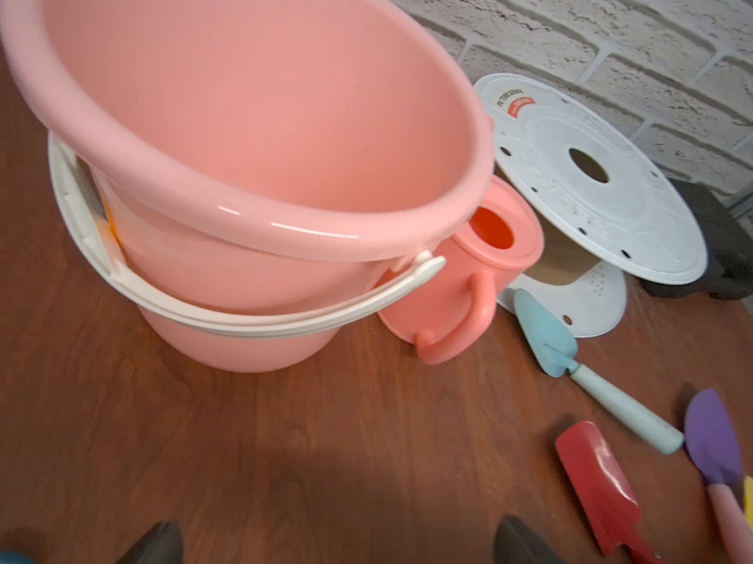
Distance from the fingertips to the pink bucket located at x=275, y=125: 27.2 cm.
